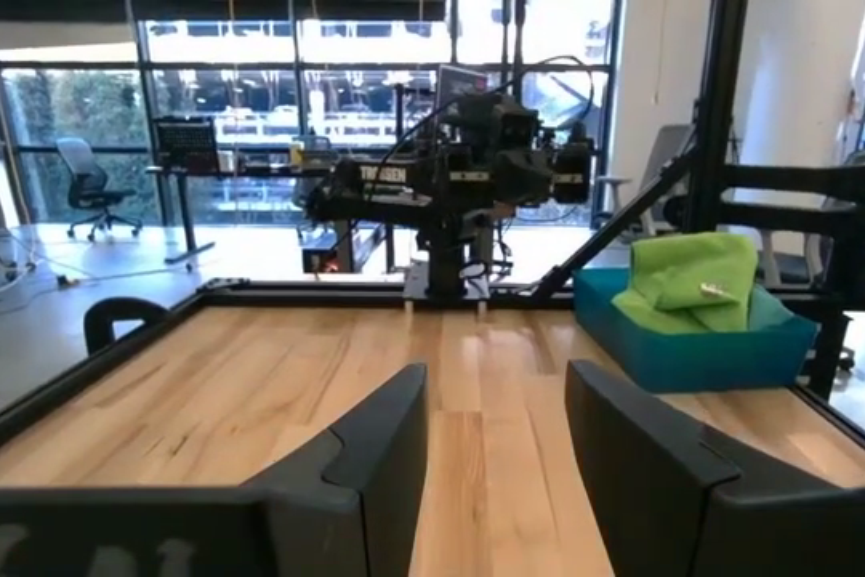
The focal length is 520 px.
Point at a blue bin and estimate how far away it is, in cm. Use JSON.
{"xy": [715, 361], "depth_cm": 51.5}
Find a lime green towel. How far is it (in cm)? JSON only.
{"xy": [686, 295], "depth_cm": 56.0}
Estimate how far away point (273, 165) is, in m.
3.899
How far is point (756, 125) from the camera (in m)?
3.756
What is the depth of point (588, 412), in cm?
9.1
